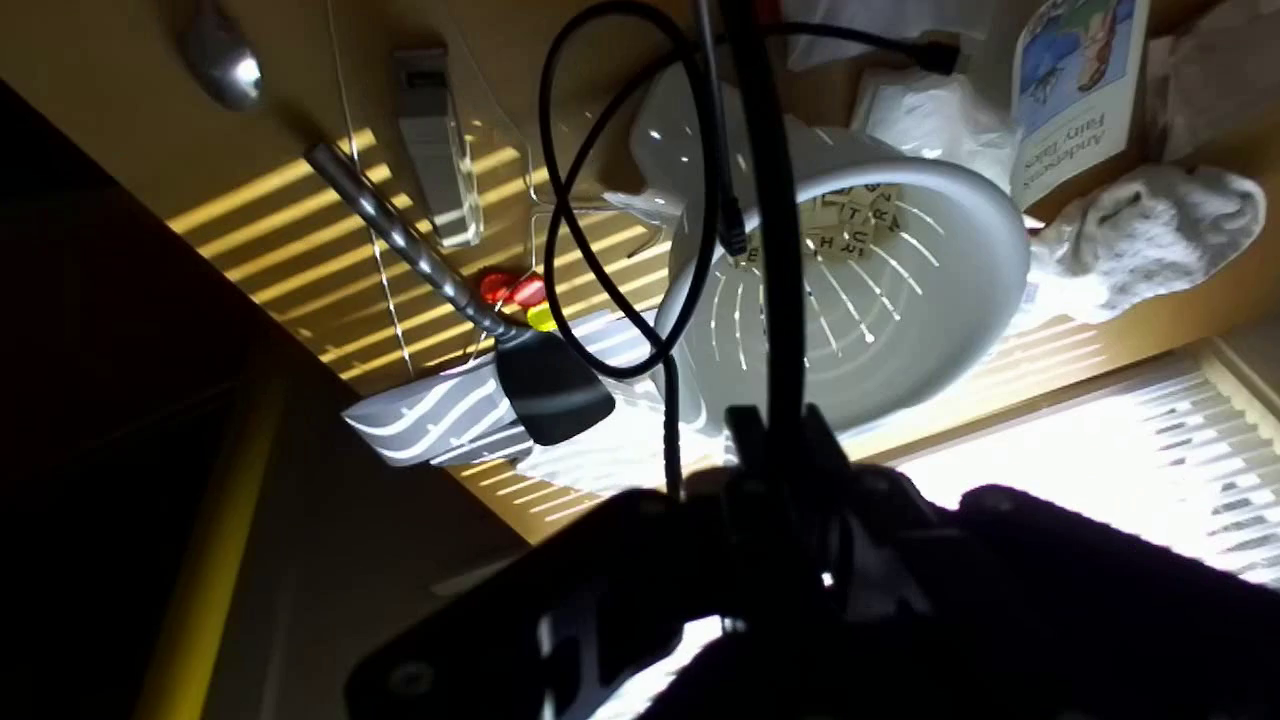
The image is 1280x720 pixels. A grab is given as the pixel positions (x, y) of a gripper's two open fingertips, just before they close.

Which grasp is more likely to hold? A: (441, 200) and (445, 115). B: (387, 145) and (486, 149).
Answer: B

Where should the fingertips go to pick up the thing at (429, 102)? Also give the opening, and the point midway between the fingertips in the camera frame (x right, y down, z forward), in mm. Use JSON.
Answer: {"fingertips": [[404, 162], [479, 154]], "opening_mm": 52, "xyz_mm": [-141, -143, 508]}

